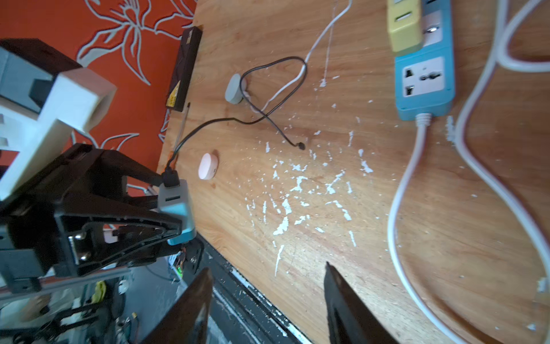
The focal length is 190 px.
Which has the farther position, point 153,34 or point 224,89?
point 153,34

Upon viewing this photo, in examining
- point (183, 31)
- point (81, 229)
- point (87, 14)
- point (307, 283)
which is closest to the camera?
point (81, 229)

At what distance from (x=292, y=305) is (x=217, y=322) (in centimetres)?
19.5

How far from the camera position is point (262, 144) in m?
0.379

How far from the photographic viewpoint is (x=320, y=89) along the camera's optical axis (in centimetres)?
31.6

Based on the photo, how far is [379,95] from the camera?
0.844 feet

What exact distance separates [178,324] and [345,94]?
30.7 centimetres

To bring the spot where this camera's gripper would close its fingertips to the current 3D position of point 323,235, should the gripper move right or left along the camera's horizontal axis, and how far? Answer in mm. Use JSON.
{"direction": "right", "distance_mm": 79}

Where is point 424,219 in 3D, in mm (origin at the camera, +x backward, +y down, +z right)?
(-211, 53, 171)

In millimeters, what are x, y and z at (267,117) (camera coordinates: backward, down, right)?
(-380, -92, -3)

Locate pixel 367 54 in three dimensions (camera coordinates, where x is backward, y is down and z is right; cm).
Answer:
(-27.5, -15.0, 14.1)

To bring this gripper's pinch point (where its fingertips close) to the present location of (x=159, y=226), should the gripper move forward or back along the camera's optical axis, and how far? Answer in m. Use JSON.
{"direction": "forward", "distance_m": 0.064}

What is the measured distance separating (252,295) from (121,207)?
286mm

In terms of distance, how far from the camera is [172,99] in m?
0.628

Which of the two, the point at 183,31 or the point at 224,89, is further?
the point at 183,31

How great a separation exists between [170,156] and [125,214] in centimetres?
53.0

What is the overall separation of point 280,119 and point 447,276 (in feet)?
0.975

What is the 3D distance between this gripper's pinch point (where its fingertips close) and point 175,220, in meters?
0.108

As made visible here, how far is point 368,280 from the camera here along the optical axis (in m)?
0.235

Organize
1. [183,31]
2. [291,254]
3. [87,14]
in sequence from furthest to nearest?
1. [183,31]
2. [87,14]
3. [291,254]

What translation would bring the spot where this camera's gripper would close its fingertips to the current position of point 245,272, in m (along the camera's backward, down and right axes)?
(-0.265, 0.133, -0.046)

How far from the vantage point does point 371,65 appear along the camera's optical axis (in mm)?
270

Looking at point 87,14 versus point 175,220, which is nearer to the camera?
point 175,220

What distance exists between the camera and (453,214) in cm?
19.7

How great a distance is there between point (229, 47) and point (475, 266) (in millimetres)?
583

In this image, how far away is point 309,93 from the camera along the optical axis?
0.328m

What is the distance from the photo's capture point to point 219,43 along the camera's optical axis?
0.539 metres
